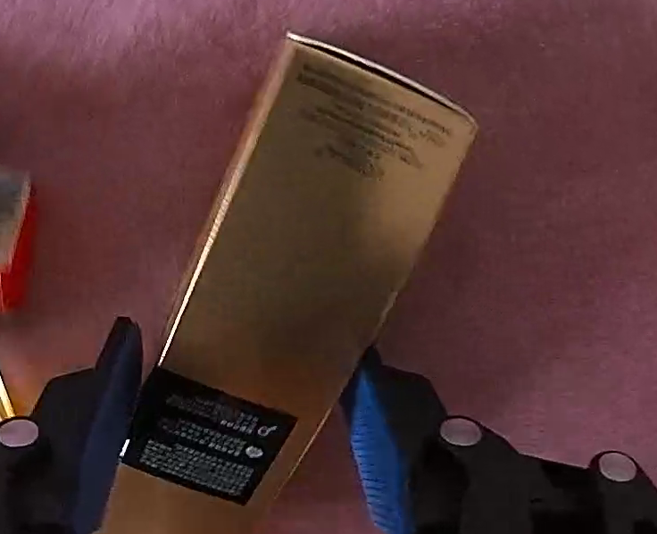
At what distance from the camera does point x=41, y=242 appear? (Unit: centimetres) Tell me briefly. Answer: It's roughly 13.0cm from the lens.
How far is point x=72, y=493 from point x=430, y=109? (Unit: centimetres) Tell me briefly. Answer: Around 8.3cm.
How far is point x=417, y=212 from point x=41, y=242? (Unit: centimetres) Tell me briefly. Answer: That's roughly 9.6cm.
What's the distance from my viewpoint to point x=369, y=442? (Unit: centimetres) Tell me briefly. Answer: It's 9.8cm away.
